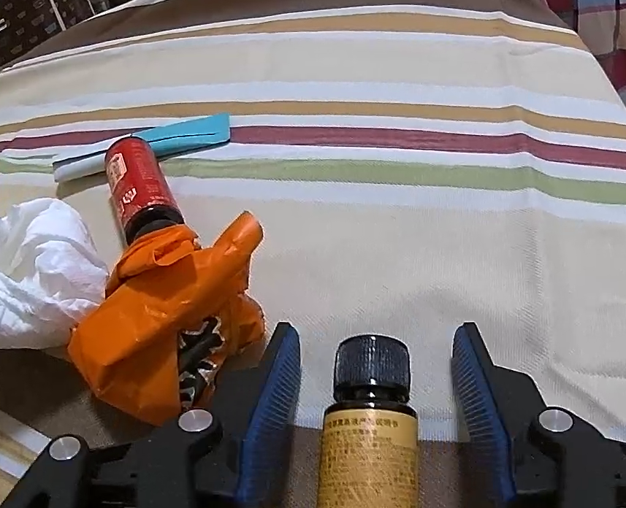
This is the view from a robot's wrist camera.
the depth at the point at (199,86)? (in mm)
234 mm.

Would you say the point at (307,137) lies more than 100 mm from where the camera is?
Yes.

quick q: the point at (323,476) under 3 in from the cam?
No.

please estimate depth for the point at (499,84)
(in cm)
19.1 cm.

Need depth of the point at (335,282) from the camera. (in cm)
14.4 cm.

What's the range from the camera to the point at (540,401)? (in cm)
8.2 cm.

